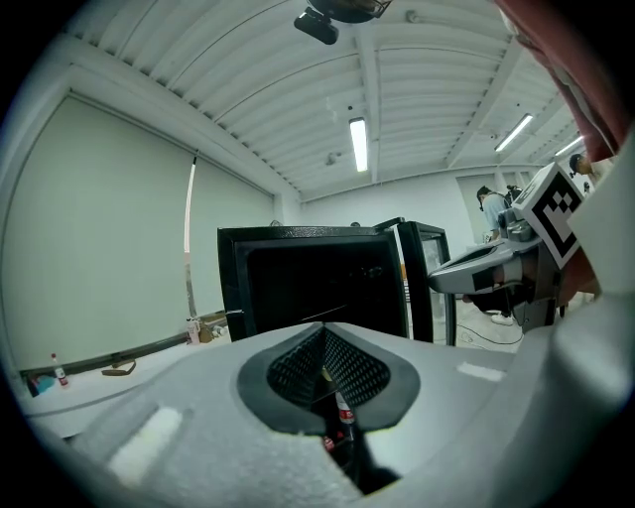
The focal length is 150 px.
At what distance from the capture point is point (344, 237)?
28.3 cm

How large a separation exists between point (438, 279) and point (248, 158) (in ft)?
8.863

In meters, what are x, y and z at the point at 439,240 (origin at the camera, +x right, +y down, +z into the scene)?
(0.485, -0.050, 0.513)

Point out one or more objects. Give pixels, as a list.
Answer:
- dark fridge (318, 284)

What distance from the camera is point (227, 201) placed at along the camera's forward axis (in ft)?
6.232

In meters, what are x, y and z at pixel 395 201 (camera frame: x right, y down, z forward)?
(1.770, -1.191, 3.176)

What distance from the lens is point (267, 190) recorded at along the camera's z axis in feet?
9.137

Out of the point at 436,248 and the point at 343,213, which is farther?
the point at 343,213

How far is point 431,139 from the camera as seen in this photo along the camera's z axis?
6.669 feet

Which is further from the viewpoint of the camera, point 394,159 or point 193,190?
point 394,159

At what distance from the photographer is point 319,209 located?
3.692 metres

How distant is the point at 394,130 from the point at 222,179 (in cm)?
280.3

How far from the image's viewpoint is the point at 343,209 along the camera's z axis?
11.555 feet

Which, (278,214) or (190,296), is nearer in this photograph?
(190,296)

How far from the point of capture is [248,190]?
232.1 centimetres

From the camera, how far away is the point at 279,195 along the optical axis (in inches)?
117.05

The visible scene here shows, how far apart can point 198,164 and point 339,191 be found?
9.402 ft

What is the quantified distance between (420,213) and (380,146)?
5.694ft
